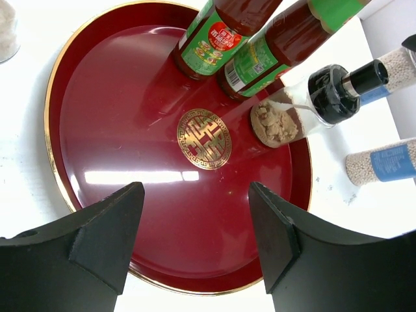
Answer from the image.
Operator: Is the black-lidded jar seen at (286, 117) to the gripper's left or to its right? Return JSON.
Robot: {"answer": "right"}
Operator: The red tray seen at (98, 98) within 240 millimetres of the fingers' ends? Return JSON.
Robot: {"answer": true}
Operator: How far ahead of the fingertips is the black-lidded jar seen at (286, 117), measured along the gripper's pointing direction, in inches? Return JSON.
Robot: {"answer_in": 5.5}
